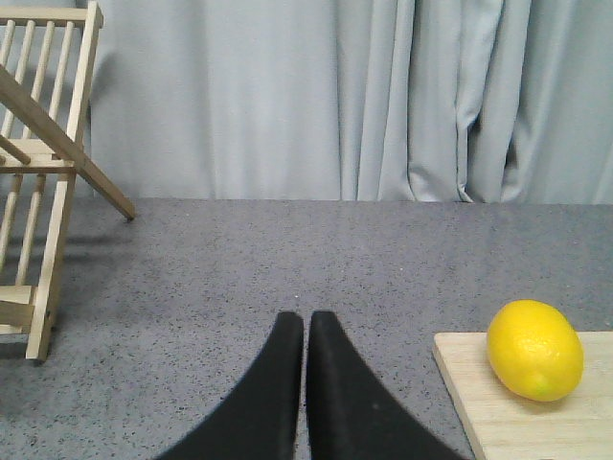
Q: sideways and vertical correction to aim the gripper at the lemon in cm?
A: right by 16.8 centimeters; down by 14.3 centimeters
Q: Sideways distance, fingertips to the wooden rack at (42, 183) in cm?
A: left by 25.8 centimeters
Q: How far forward along the tool axis does the lemon sit relative to the gripper's fingertips in cm?
A: 18.8 centimeters
Q: gripper pushed 74 centimeters where it points... still short of the wooden rack? (yes/no)
A: no
